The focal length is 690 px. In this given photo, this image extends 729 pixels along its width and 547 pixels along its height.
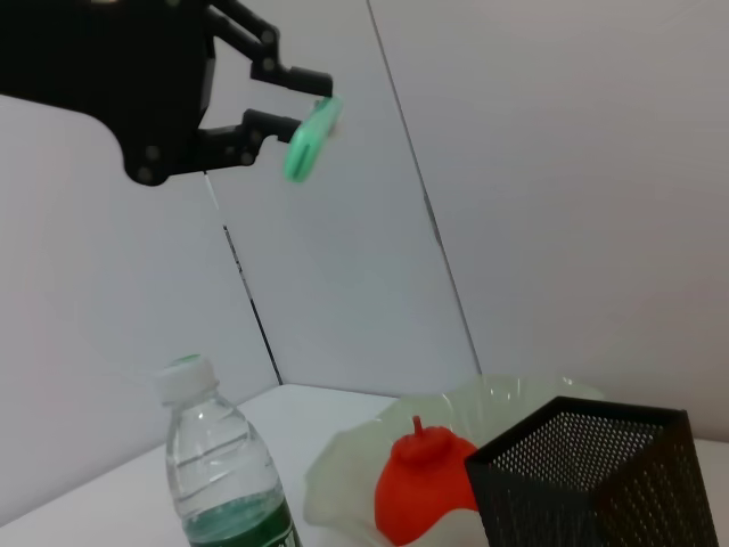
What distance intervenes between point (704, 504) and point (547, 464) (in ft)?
0.234

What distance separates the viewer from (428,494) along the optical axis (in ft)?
1.413

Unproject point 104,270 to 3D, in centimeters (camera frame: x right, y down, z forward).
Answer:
(-32.8, -0.5, 85.1)

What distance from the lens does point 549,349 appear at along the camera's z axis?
0.570m

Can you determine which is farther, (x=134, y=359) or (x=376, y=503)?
(x=134, y=359)

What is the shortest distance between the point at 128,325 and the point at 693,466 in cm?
71.9

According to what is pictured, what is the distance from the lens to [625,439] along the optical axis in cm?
32.6

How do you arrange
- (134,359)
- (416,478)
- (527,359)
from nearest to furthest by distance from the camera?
(416,478) < (527,359) < (134,359)

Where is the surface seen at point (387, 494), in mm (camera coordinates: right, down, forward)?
(10, 141, 445)

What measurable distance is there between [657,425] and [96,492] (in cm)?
65.8

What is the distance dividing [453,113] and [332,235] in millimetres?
240

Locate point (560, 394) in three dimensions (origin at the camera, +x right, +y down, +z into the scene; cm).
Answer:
(13.9, 8.8, 51.1)

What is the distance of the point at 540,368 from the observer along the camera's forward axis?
58.6cm

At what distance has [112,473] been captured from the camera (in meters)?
0.826

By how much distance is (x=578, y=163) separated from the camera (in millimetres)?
486

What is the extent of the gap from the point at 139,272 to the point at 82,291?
0.070 metres

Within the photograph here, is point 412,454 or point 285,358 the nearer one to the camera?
point 412,454

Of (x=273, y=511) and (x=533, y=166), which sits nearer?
(x=273, y=511)

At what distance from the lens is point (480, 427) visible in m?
0.555

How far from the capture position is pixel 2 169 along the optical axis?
79.2 cm

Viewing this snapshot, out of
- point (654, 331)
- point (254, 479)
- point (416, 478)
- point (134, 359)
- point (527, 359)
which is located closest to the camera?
point (254, 479)

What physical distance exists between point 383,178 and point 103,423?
1.564ft

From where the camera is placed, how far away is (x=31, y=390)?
80.5cm
